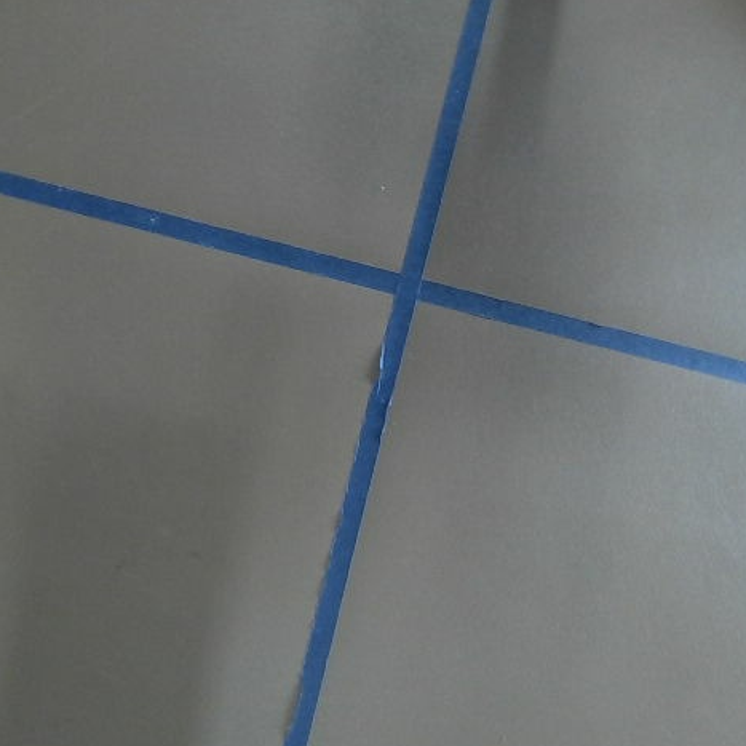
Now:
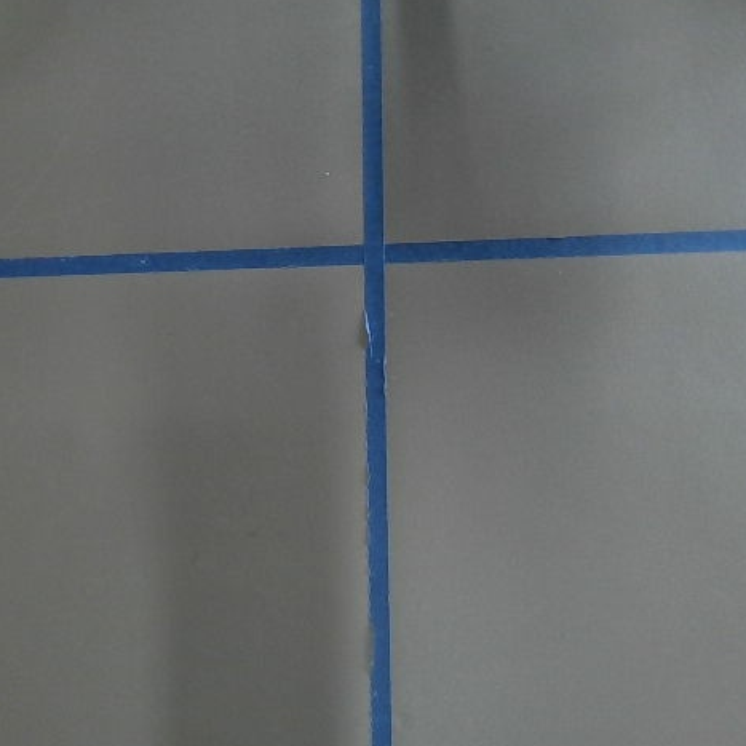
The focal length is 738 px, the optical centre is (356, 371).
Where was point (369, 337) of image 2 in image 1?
[380, 373]
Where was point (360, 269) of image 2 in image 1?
[390, 298]
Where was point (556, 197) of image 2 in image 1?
[607, 283]
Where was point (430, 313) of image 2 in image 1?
[450, 366]
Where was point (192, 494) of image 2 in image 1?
[137, 493]
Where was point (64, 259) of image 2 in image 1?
[61, 190]
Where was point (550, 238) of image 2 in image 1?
[590, 323]
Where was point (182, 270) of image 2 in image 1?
[195, 243]
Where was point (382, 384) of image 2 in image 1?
[381, 426]
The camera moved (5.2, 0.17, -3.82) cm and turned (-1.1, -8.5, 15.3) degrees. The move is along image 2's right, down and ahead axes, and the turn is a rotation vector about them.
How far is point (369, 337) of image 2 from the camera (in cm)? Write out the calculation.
In image 1: (380, 373)
Lens distortion: small
Without the rotation = (380, 373) rotated by (1.1, 8.5, -15.3) degrees = (487, 338)
Disparity in x = 487 - 369 = 118 px
Pixels from centre = 487 - 356 = 131 px
Depth = (focal length · move right - pixels from centre · move ahead) / disparity = (738 · 5.2 - 131 · (-3.82)) / 118 = (3837.6 - (-500.42)) / 118 = 4338.02 / 118 = 36.8 cm
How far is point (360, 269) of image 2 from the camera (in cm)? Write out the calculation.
In image 1: (390, 298)
Lens distortion: small
Without the rotation = (390, 298) rotated by (1.1, 8.5, -15.3) degrees = (477, 261)
Disparity in x = 477 - 360 = 117 px
Pixels from centre = 477 - 356 = 121 px
Depth = (focal length · move right - pixels from centre · move ahead) / disparity = (738 · 5.2 - 121 · (-3.82)) / 117 = (3837.6 - (-462.22)) / 117 = 4299.82 / 117 = 36.8 cm
